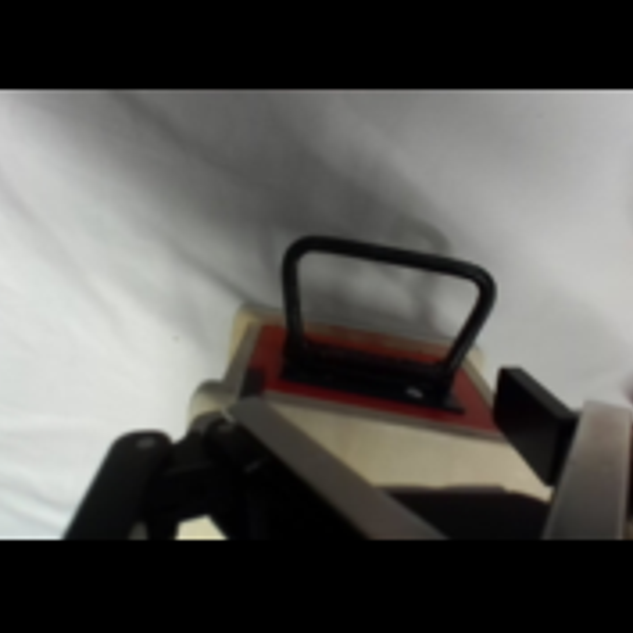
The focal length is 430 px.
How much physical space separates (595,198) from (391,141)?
4.52 inches

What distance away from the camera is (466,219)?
247 millimetres

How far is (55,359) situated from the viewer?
0.914 ft

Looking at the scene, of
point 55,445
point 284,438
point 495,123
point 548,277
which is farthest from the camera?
point 55,445

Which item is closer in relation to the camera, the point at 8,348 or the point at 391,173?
the point at 391,173

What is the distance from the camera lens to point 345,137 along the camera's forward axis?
233mm

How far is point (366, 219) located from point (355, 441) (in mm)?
130

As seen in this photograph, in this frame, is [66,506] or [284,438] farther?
[66,506]

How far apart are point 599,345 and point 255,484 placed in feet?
0.845

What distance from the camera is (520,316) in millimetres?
266

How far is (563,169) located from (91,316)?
0.287 metres

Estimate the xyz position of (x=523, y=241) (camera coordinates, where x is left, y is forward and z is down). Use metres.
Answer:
(-0.117, 0.251, -0.042)

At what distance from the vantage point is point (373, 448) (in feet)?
0.570

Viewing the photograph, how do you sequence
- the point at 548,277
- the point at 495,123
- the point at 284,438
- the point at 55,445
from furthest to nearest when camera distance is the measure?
the point at 55,445 > the point at 548,277 > the point at 495,123 > the point at 284,438

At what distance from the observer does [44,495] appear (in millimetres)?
315

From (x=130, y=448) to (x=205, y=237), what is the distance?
175 millimetres

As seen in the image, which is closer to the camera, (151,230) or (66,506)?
(151,230)

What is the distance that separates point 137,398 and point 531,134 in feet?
0.928

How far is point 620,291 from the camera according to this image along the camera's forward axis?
26.0 centimetres

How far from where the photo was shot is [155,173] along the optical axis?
240 mm

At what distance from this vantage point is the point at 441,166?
0.780ft

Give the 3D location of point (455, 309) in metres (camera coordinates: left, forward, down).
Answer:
(-0.084, 0.265, -0.004)

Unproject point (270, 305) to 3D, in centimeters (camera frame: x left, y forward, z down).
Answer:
(2.9, 26.4, -0.7)
